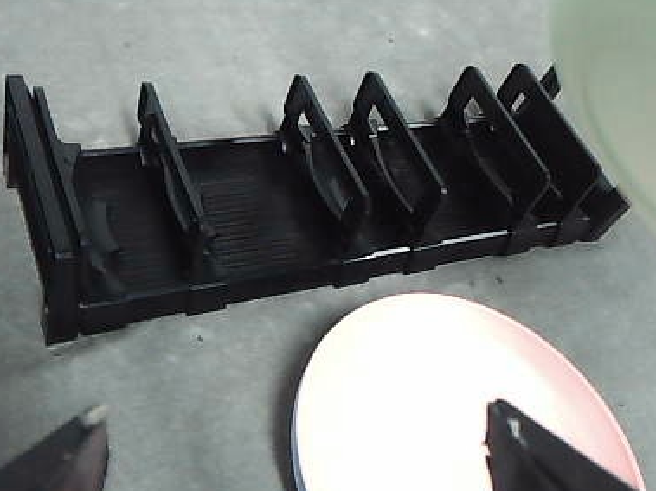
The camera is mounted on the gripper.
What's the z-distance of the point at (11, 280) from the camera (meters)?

0.420 meters

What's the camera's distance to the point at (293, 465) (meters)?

0.409 meters

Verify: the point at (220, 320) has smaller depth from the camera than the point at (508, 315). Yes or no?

Yes

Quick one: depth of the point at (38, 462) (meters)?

0.101 meters

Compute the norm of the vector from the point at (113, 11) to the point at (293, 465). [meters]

0.361 meters

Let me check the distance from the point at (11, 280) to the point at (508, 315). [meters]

0.309 meters

